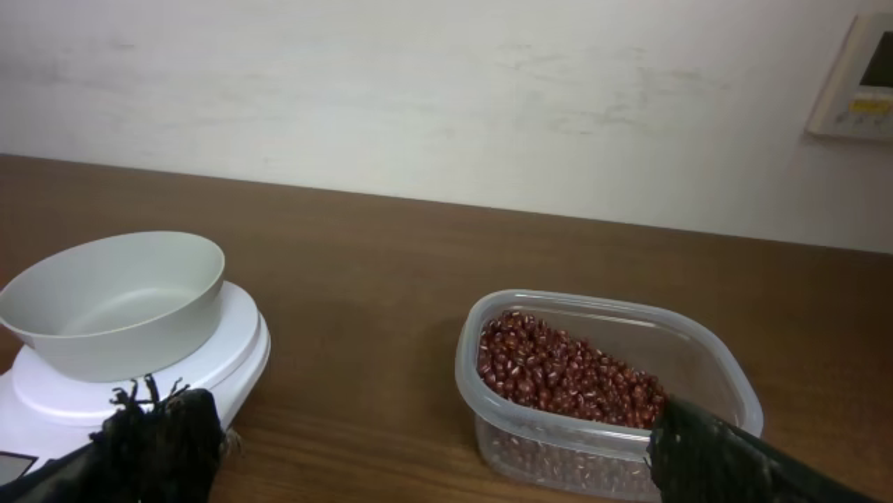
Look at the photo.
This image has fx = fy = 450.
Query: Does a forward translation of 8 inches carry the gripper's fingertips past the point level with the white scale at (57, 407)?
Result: Yes
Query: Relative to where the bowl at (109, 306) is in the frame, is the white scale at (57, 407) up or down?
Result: down
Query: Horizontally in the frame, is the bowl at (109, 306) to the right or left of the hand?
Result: left
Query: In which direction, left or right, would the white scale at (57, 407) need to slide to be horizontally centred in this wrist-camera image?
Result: right
